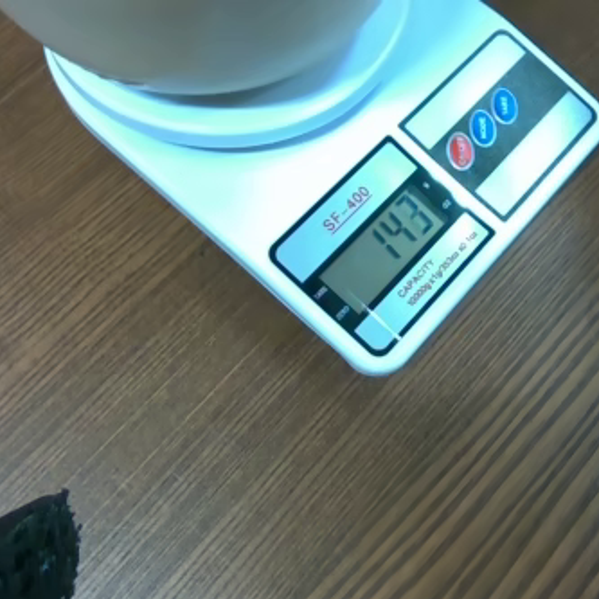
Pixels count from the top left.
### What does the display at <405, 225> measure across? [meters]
Probably around 0.020 meters.

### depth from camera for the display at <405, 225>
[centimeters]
Depth: 21.6 centimeters.

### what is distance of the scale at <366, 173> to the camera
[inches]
The scale at <366, 173> sits about 8.6 inches away.

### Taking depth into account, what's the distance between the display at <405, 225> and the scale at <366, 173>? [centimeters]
It's about 2.5 centimeters.

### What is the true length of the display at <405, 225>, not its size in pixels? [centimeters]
Somewhere around 4.9 centimeters.

